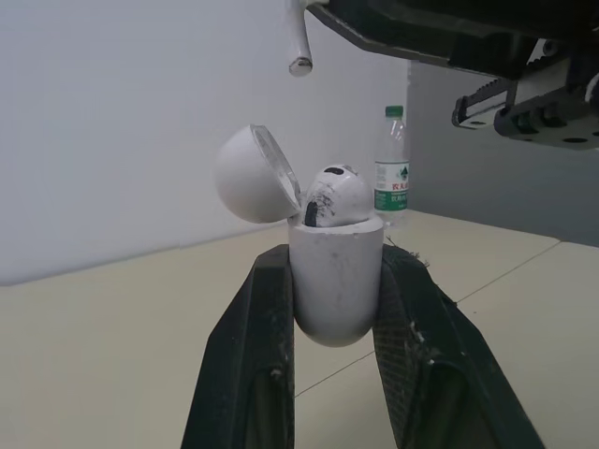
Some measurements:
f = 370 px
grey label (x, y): Not visible
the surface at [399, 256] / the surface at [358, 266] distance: 1.1 cm
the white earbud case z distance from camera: 7.5 cm
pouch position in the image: Pouch not found
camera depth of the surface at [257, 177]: 7.4 cm
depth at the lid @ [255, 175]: 7.4 cm
